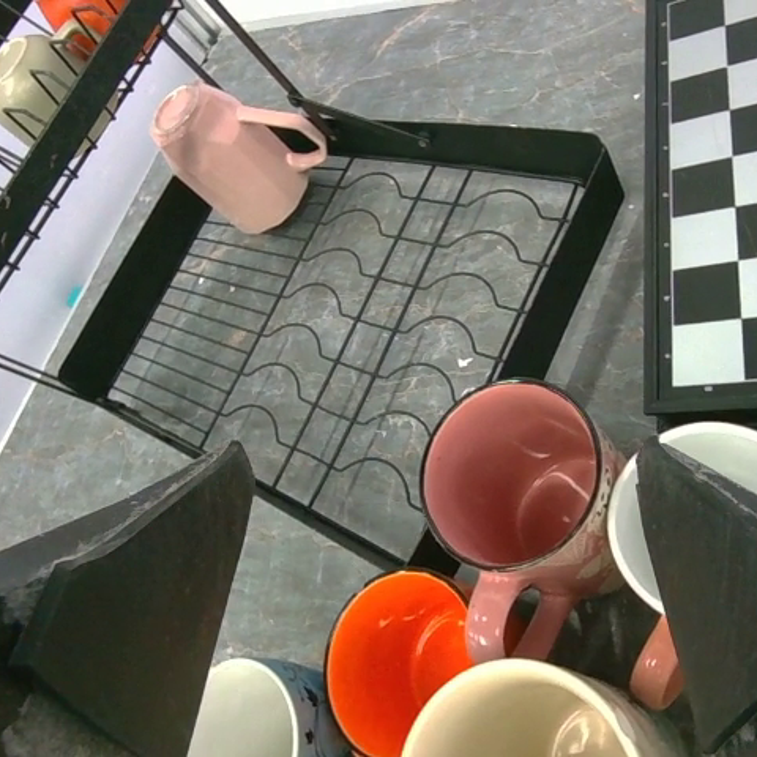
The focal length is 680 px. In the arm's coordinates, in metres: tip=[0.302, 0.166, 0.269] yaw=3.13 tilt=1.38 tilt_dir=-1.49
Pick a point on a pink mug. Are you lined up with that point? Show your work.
Pink mug: at (519, 469)
Going straight down, the gripper lands at: (619, 578)
Gap right in the image ~ -0.064 m
Gap up in the image ~ 0.076 m
Image right, in the arm's axes = (cos(yaw), sin(yaw)) = (cos(3.13), sin(3.13)) = (-1.000, 0.012)
Image up, in the arm's axes = (-sin(yaw), cos(yaw)) = (-0.012, -1.000)
Move = gap right * image right + gap up * image up = -0.064 * (-1.000, 0.012) + 0.076 * (-0.012, -1.000) = (0.063, -0.077) m
Target = tip + move = (0.302, 0.166) + (0.063, -0.077) = (0.365, 0.089) m
Length of the move = sqrt(0.063**2 + (-0.077)**2) = 0.099 m
Lined up (within 0.02 m)? 0.099 >= 0.02, so no
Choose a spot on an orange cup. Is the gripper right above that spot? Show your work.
Orange cup: at (399, 655)
Going straight down, the gripper lands at: (619, 578)
Gap right in the image ~ -0.136 m
Gap up in the image ~ -0.019 m
Image right, in the arm's axes = (cos(yaw), sin(yaw)) = (cos(3.13), sin(3.13)) = (-1.000, 0.012)
Image up, in the arm's axes = (-sin(yaw), cos(yaw)) = (-0.012, -1.000)
Move = gap right * image right + gap up * image up = -0.136 * (-1.000, 0.012) + (-0.019) * (-0.012, -1.000) = (0.136, 0.017) m
Target = tip + move = (0.302, 0.166) + (0.136, 0.017) = (0.438, 0.183) m
Length of the move = sqrt(0.136**2 + 0.017**2) = 0.137 m
Lined up (within 0.02 m)? 0.137 >= 0.02, so no
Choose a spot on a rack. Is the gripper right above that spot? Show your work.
Rack: at (297, 339)
Going straight down, the gripper lands at: (619, 578)
Gap right in the image ~ -0.245 m
Gap up in the image ~ 0.214 m
Image right, in the arm's axes = (cos(yaw), sin(yaw)) = (cos(3.13), sin(3.13)) = (-1.000, 0.012)
Image up, in the arm's axes = (-sin(yaw), cos(yaw)) = (-0.012, -1.000)
Move = gap right * image right + gap up * image up = -0.245 * (-1.000, 0.012) + 0.214 * (-0.012, -1.000) = (0.242, -0.217) m
Target = tip + move = (0.302, 0.166) + (0.242, -0.217) = (0.544, -0.051) m
Length of the move = sqrt(0.242**2 + (-0.217)**2) = 0.325 m
Lined up (within 0.02 m)? 0.325 >= 0.02, so no
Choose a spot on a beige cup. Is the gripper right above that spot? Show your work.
Beige cup: at (32, 71)
Going straight down, the gripper lands at: (619, 578)
Gap right in the image ~ -0.270 m
Gap up in the image ~ 0.283 m
Image right, in the arm's axes = (cos(yaw), sin(yaw)) = (cos(3.13), sin(3.13)) = (-1.000, 0.012)
Image up, in the arm's axes = (-sin(yaw), cos(yaw)) = (-0.012, -1.000)
Move = gap right * image right + gap up * image up = -0.270 * (-1.000, 0.012) + 0.283 * (-0.012, -1.000) = (0.267, -0.286) m
Target = tip + move = (0.302, 0.166) + (0.267, -0.286) = (0.569, -0.120) m
Length of the move = sqrt(0.267**2 + (-0.286)**2) = 0.391 m
Lined up (within 0.02 m)? 0.391 >= 0.02, so no
